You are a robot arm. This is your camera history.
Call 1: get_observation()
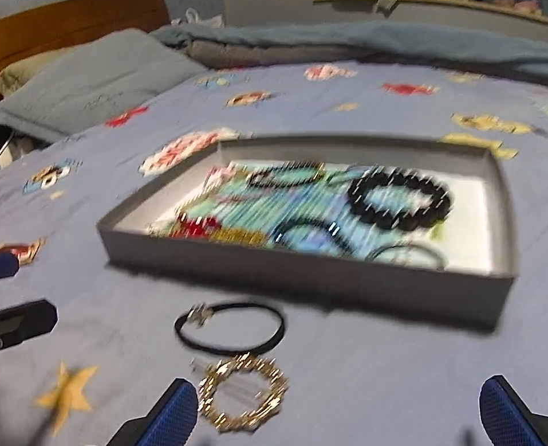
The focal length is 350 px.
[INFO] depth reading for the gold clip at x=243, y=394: 14 cm
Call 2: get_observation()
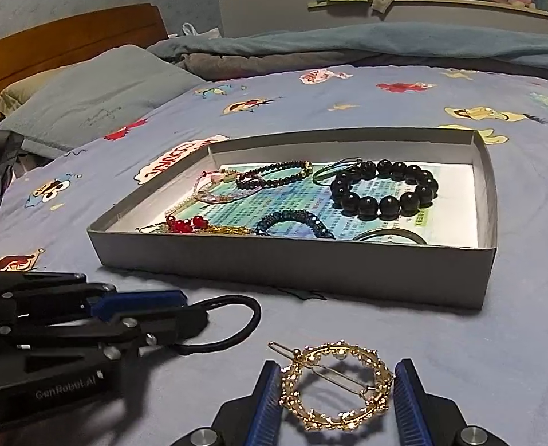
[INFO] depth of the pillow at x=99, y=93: 95 cm
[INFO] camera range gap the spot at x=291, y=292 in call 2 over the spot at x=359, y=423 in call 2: 8 cm
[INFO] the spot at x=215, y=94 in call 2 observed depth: 94 cm
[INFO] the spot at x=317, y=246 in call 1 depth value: 24 cm
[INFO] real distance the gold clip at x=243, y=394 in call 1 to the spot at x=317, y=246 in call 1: 12 cm
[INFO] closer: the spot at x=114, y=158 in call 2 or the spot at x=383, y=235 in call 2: The spot at x=383, y=235 in call 2
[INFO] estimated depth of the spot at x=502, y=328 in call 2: 13 cm
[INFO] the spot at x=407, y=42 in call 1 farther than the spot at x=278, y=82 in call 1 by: 14 cm
